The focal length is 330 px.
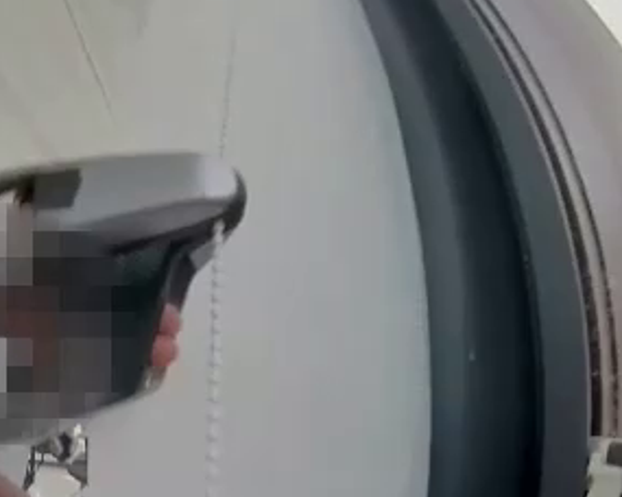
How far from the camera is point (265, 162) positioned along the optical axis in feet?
0.829

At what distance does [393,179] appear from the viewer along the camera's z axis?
273mm

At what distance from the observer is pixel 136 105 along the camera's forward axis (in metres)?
0.252

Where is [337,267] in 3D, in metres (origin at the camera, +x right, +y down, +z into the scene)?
(0.018, 0.012, 0.232)

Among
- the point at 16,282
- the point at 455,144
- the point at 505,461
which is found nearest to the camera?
the point at 16,282

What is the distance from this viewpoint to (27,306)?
0.094 metres

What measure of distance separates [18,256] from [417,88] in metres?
0.299

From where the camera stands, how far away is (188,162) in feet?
0.399

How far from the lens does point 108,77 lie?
1.716 meters

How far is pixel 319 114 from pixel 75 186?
0.222m

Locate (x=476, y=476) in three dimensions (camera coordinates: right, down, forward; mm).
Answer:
(109, 124, 166)

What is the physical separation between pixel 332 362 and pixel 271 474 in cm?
8.0

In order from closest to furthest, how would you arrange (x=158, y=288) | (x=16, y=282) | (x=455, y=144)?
(x=16, y=282) < (x=158, y=288) < (x=455, y=144)

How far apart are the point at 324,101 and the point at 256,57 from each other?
0.247 ft

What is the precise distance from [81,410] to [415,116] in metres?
0.304

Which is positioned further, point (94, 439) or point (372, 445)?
point (372, 445)

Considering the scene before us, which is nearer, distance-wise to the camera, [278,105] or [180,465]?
[180,465]

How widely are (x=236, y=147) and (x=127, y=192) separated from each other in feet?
0.507

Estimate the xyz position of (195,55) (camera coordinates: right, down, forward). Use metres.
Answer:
(-0.092, -0.181, 0.289)

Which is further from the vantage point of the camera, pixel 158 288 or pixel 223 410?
pixel 223 410

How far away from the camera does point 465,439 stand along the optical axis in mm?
176

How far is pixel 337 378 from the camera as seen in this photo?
200mm

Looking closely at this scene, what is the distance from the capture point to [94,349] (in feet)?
0.359
